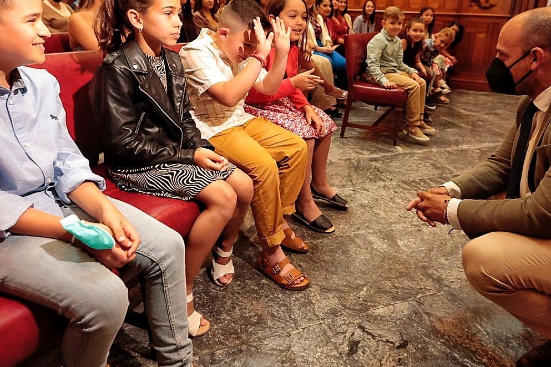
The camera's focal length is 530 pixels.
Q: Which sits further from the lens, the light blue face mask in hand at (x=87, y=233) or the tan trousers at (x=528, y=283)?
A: tan trousers
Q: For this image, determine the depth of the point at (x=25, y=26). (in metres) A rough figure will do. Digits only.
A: 1.2
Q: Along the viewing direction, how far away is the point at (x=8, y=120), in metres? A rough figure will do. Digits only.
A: 1.2
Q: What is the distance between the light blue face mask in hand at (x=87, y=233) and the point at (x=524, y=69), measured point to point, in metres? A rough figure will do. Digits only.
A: 1.2
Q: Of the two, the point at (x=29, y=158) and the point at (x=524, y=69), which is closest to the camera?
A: point at (x=29, y=158)
